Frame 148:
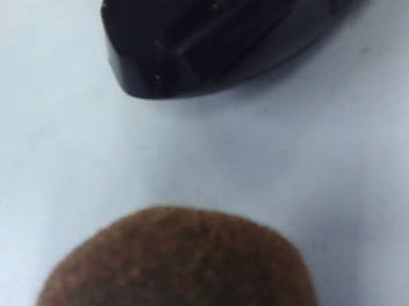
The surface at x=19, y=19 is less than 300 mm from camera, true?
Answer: Yes
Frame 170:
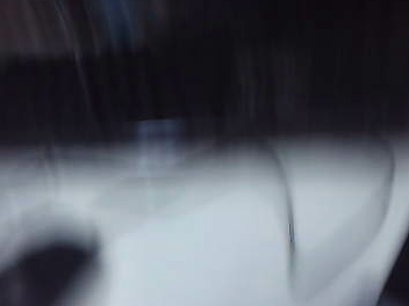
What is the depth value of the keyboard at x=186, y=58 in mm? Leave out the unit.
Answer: 484
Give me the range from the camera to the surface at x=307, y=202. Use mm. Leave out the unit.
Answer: 405
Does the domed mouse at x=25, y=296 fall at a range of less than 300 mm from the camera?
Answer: No
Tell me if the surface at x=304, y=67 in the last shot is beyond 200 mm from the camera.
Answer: Yes
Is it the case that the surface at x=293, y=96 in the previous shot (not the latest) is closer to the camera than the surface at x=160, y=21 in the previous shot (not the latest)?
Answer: No
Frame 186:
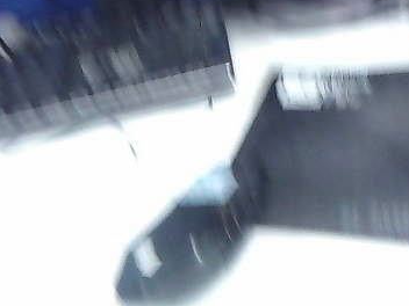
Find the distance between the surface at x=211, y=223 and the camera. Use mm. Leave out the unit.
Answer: 310
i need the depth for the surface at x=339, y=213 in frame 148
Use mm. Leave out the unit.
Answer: 138
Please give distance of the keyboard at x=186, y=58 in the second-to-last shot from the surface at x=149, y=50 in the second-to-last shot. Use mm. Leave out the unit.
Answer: 44
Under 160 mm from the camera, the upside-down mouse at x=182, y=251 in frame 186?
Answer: No
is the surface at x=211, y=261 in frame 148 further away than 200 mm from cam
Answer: No
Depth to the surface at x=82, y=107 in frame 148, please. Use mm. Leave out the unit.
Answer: 171
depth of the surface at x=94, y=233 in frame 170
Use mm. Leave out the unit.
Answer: 434
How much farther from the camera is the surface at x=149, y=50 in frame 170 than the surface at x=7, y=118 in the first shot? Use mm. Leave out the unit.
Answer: 327
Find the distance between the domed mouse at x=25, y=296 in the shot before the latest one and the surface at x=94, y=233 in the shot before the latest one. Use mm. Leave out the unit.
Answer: 69
